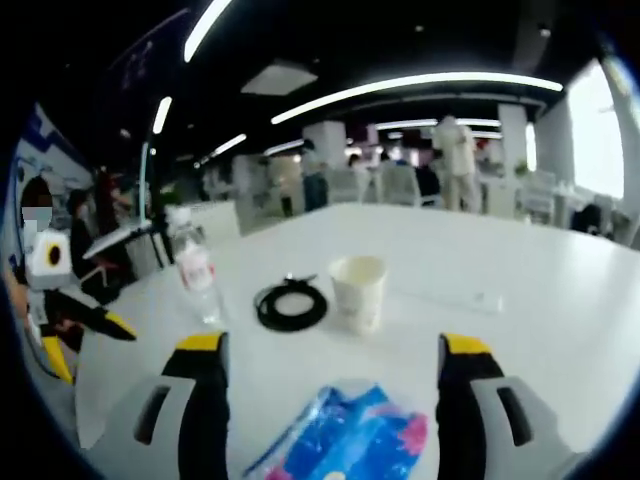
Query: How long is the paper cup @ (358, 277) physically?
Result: 9.8cm
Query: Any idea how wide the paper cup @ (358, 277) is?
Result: 5.2cm
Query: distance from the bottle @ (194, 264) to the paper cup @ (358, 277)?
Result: 22.4cm
